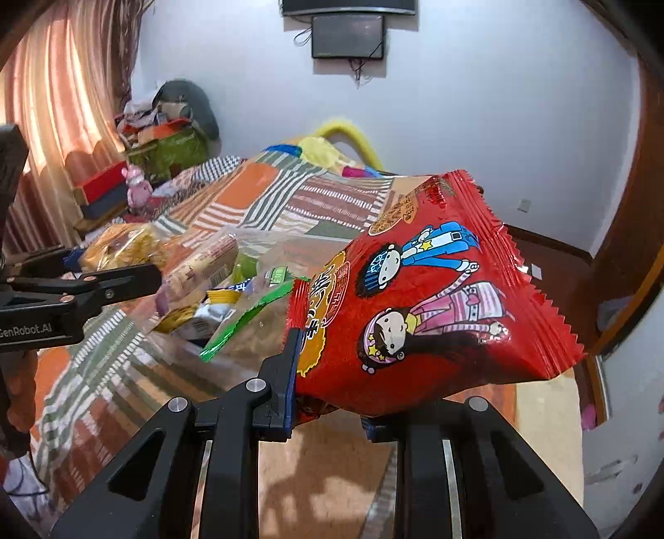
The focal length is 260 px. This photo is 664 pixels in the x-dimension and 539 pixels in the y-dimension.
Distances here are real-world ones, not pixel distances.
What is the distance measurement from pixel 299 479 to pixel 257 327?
0.117 meters

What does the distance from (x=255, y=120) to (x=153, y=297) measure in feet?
5.348

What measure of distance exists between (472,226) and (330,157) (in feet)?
2.611

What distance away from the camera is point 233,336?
139 millimetres

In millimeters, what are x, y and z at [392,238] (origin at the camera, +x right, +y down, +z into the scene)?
(23, -13, 85)

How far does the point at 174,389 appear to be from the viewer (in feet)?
0.654

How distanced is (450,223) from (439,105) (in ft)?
4.940

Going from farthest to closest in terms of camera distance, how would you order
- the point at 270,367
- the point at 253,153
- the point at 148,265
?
the point at 253,153, the point at 148,265, the point at 270,367

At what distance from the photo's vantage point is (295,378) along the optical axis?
0.082 meters

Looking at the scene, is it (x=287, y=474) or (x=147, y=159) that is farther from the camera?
(x=147, y=159)

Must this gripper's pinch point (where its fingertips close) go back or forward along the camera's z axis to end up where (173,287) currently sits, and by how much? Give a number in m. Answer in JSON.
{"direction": "forward", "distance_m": 0.079}

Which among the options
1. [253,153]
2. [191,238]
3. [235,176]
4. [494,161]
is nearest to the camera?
[191,238]

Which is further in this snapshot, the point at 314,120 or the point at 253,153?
the point at 253,153

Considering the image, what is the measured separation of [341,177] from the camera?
70.0 centimetres

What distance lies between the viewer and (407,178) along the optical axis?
2.116 ft

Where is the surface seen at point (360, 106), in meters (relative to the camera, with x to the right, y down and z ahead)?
(0.209, -0.968, 1.231)

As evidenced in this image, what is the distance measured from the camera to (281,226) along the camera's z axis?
52.0cm

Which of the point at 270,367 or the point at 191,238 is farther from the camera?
the point at 191,238

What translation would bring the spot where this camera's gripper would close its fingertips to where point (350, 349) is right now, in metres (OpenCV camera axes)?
(0.006, -0.016, -0.060)

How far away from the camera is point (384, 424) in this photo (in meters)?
0.067

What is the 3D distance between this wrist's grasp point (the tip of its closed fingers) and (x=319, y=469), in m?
0.105

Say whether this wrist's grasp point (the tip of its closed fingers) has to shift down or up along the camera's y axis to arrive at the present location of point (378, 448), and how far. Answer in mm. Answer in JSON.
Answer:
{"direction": "down", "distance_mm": 92}

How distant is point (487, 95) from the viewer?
942 mm

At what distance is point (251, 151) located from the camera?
1.591m

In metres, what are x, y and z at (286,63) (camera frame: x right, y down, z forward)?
(-0.224, -1.253, 1.123)

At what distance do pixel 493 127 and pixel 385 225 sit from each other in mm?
1586

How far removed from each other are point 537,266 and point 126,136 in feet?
9.446
